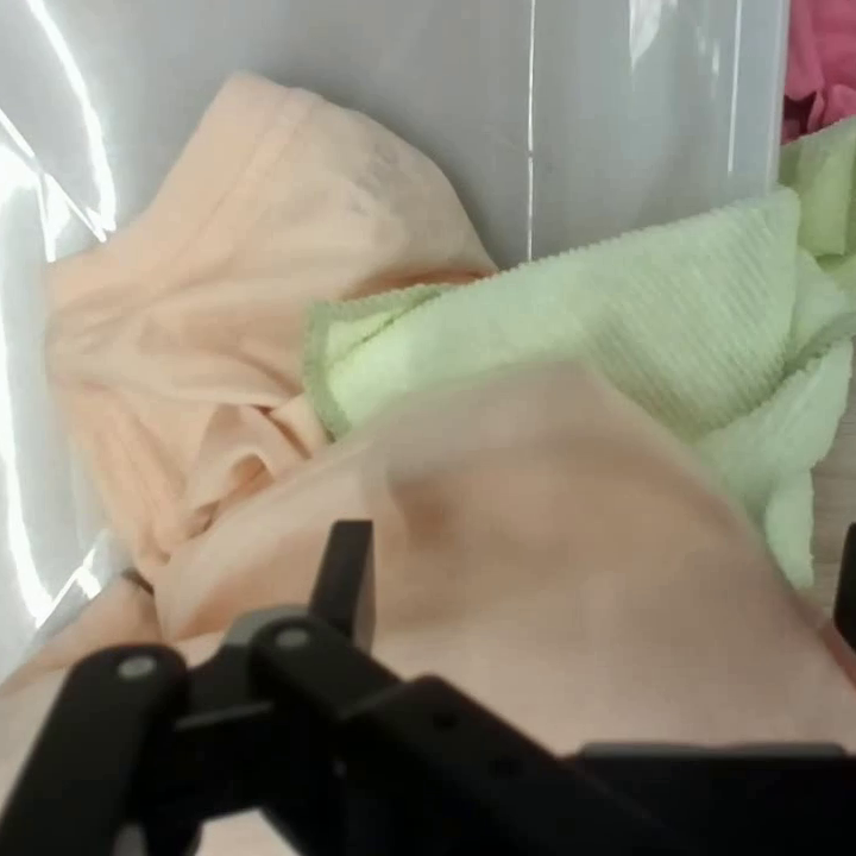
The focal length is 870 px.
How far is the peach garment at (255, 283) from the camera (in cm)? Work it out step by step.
Real span ≈ 12.8 cm
Edges: (85, 458), (397, 138)
Span in the image = sqrt((397 - 85)^2 + (458 - 138)^2) = 447 px
Depth = focal length * real span / span in the image = 870 * 12.8 / 447 = 24.9 cm
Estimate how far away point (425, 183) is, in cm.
24.6
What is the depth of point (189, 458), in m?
0.24
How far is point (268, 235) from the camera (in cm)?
23.7
